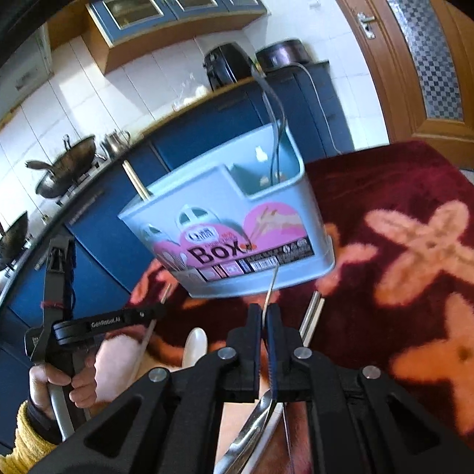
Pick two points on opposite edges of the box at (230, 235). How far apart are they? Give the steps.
Real span: about 15.9 cm
Edges: (197, 156), (256, 294)
Span in the image = sqrt((256 - 197)^2 + (294 - 156)^2) = 150 px
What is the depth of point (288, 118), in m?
0.951
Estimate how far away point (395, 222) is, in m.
0.218
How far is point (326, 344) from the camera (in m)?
0.157
